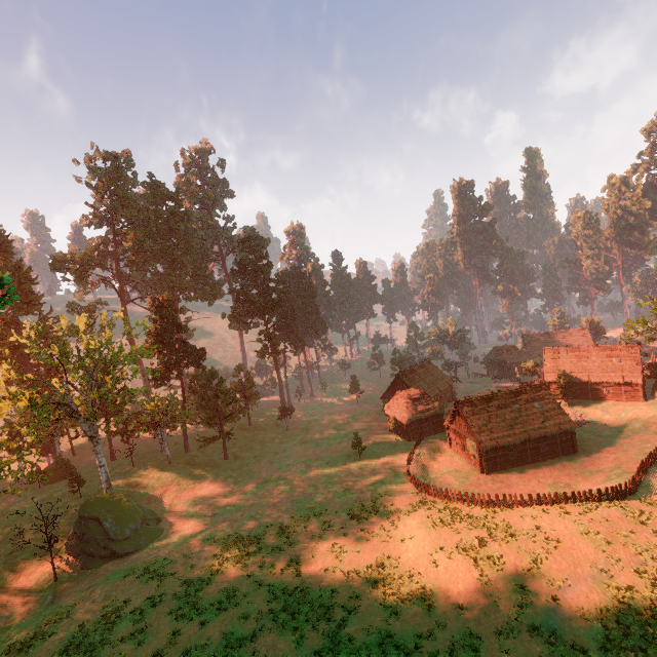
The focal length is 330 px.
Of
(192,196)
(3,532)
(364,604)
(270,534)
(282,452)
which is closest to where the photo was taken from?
(364,604)

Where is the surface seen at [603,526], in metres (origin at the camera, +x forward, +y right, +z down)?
(23.59, 19.72, 14.19)

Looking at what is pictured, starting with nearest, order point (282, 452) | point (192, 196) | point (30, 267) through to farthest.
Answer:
point (282, 452) < point (30, 267) < point (192, 196)

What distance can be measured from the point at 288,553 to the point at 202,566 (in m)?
7.51

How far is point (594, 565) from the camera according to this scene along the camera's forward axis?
21156 mm

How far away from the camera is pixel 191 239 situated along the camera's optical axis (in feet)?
231

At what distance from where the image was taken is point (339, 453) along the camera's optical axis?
47750 mm

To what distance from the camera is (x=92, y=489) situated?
137 ft

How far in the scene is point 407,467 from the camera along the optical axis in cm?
3784

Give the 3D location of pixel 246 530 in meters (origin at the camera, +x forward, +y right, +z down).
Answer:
(32.91, -8.18, 20.21)

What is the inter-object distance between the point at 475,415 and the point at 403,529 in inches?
715

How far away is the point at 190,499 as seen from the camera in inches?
1590

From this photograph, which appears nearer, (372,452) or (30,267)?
(372,452)

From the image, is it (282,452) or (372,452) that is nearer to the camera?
(372,452)

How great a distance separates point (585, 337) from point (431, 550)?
67.5m

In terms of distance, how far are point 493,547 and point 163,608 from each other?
2462cm

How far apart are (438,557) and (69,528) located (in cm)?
3797

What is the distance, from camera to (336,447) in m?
49.9

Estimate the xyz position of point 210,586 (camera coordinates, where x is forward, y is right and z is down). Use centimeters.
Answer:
(2591, -927, 2036)

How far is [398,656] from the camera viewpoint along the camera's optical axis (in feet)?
61.0

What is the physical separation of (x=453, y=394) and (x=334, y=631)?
5047cm

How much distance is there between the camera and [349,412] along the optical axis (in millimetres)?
63656
